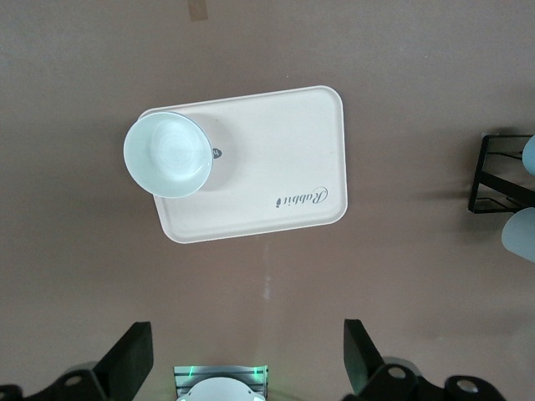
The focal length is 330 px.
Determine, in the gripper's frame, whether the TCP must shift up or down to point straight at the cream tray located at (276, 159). Up.
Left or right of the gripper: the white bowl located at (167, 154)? Left.
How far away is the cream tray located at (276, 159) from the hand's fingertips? 0.367 m.
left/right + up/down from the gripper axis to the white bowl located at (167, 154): 0.142 m left, 0.107 m up.
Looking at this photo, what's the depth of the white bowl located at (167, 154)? 0.479 m.
